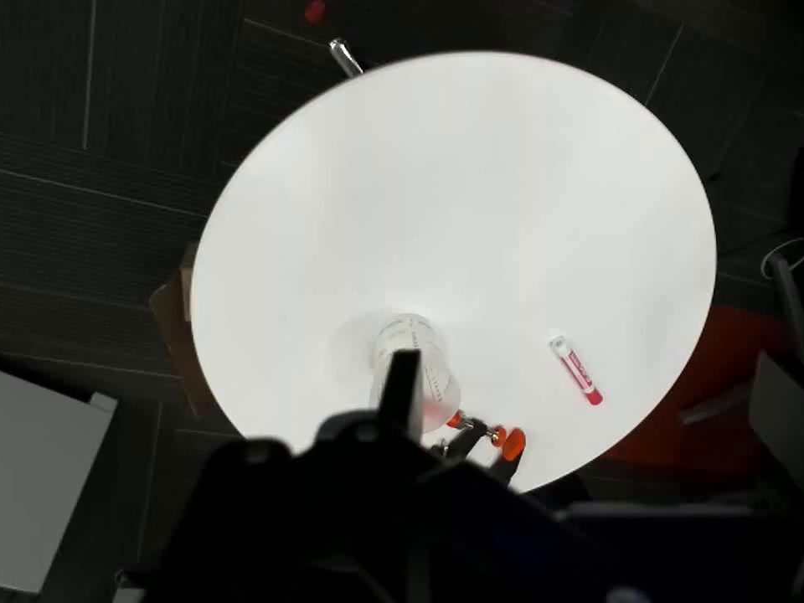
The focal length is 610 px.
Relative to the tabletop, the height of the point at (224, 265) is 0.0 centimetres.
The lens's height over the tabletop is 58.0 centimetres.
